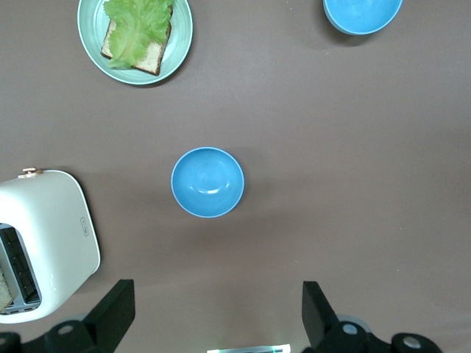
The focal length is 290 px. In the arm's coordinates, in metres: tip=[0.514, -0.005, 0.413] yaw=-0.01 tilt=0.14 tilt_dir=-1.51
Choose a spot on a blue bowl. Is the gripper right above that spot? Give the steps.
Blue bowl: pixel (207, 174)
Going straight down, the gripper lands at: (230, 164)
Error right in the picture ~ -0.047 m
Error up in the picture ~ -0.021 m
Picture right, in the arm's axes = (cos(yaw), sin(yaw)) = (cos(-0.01), sin(-0.01)) = (1.000, -0.010)
Picture up, in the arm's axes = (-sin(yaw), cos(yaw)) = (0.010, 1.000)
Move = error right * picture right + error up * picture up = -0.047 * (1.000, -0.010) + (-0.021) * (0.010, 1.000) = (-0.047, -0.021) m
Goal = tip + move = (0.514, -0.005) + (-0.047, -0.021) = (0.467, -0.026) m
Length of the move = sqrt((-0.047)**2 + (-0.021)**2) = 0.051 m
Lined up (within 0.02 m)? 0.051 >= 0.02, so no
